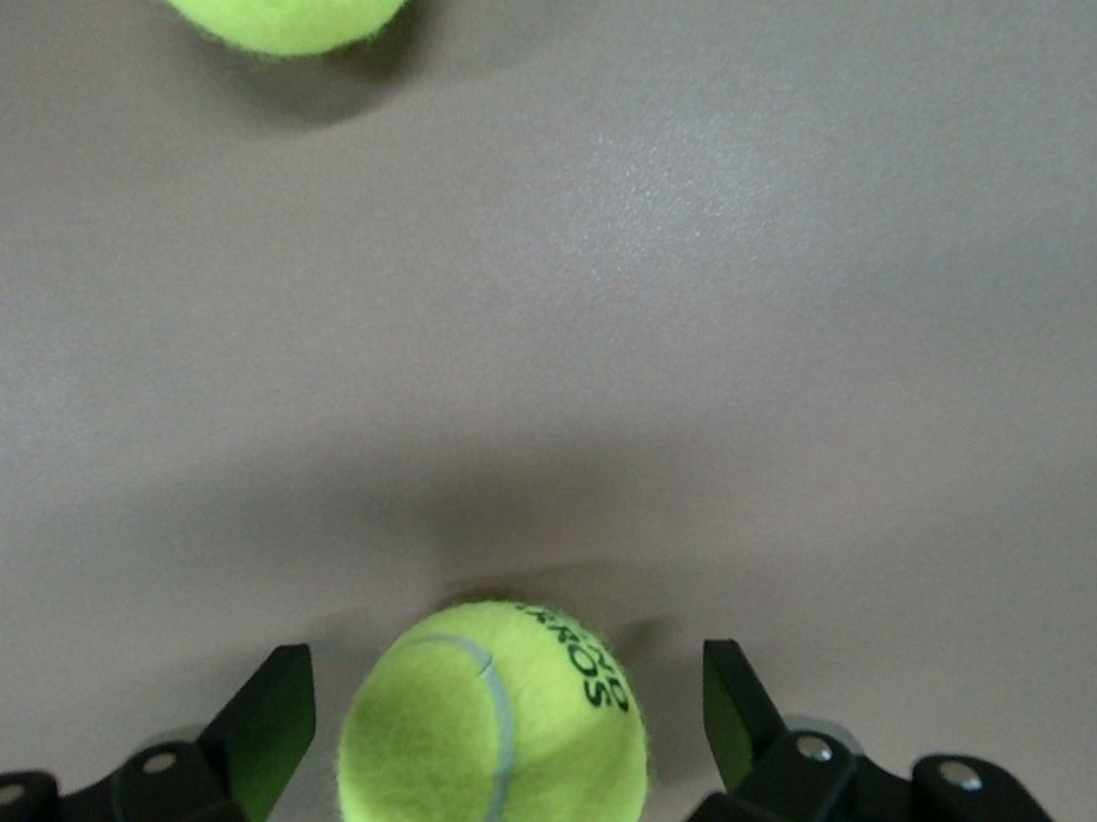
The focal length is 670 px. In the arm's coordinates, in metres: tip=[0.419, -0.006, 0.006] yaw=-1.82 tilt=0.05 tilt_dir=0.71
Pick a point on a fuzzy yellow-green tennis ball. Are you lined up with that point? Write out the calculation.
Fuzzy yellow-green tennis ball: at (494, 716)
Where the gripper would land: (508, 654)
Error right in the image ≈ 0.000 m
Error up in the image ≈ 0.002 m
Image right, in the arm's axes = (cos(yaw), sin(yaw)) = (cos(-1.82), sin(-1.82)) = (-0.247, -0.969)
Image up, in the arm's axes = (-sin(yaw), cos(yaw)) = (0.969, -0.247)
Move = error right × image right + error up × image up = 0.000 × (-0.247, -0.969) + 0.002 × (0.969, -0.247) = (0.002, 0.000) m
Goal = tip + move = (0.419, -0.006) + (0.002, 0.000) = (0.421, -0.006) m
Length of the move = √(0.002² + 0.000²) = 0.002 m
Lined up (within 0.02 m)? 0.002 < 0.02, so yes
